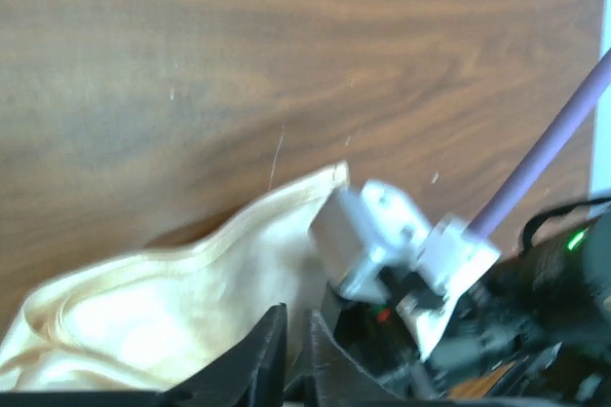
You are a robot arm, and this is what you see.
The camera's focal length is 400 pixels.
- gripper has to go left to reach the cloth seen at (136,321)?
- yes
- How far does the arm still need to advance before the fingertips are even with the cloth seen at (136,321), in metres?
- 0.027 metres along the approach axis.
